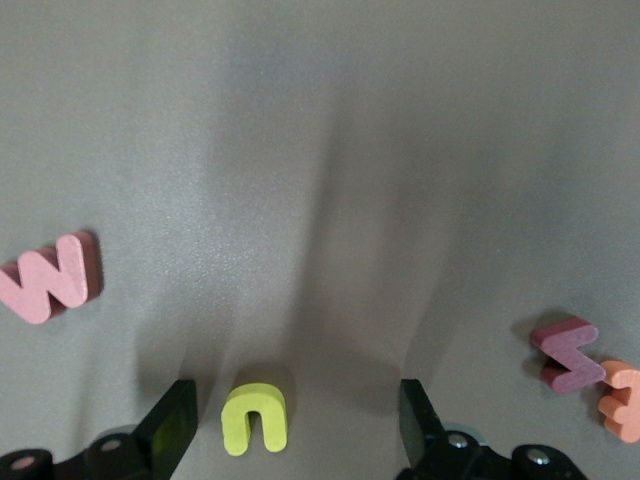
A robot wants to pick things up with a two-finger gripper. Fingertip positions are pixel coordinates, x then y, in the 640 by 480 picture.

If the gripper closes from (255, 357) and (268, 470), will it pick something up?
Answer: Yes

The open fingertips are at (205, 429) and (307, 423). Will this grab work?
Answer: Yes

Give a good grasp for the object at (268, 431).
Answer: [[195, 419], [315, 411]]

